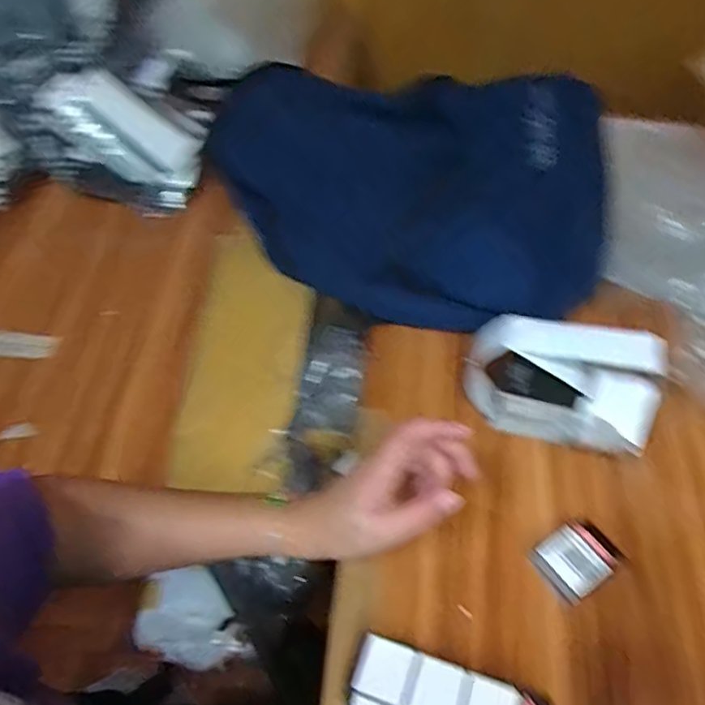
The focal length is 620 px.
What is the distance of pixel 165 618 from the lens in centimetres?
122.5

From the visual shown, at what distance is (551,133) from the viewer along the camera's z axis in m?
0.65

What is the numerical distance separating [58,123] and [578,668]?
704mm

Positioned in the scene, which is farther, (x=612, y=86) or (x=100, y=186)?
(x=612, y=86)

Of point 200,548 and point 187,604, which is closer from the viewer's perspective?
point 200,548

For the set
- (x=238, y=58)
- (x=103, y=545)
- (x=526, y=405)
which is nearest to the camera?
(x=103, y=545)

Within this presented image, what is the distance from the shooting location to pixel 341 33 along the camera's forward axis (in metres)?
0.97

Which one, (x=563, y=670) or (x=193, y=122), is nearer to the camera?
(x=563, y=670)

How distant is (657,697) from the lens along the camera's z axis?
0.41m

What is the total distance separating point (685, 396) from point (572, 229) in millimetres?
204

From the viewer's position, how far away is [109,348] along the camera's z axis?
1.982 feet

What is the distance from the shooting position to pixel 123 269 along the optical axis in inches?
26.17

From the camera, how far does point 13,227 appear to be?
70.1 cm

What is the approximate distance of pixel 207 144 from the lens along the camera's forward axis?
0.71 metres

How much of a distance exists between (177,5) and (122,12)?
0.06 metres

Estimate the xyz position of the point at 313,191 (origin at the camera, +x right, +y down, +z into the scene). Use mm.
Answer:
(-52, -215, 841)

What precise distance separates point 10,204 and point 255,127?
0.942 feet

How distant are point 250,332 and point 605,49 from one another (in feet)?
3.20

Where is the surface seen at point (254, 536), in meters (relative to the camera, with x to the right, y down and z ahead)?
(-0.066, 0.124, 0.411)

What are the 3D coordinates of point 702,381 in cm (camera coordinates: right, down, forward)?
(31.4, 2.7, 54.6)

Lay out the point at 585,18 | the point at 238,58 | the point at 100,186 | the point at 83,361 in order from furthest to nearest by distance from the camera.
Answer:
the point at 585,18, the point at 238,58, the point at 100,186, the point at 83,361

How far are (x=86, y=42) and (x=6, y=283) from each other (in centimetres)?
28.9

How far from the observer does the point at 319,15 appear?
0.93m
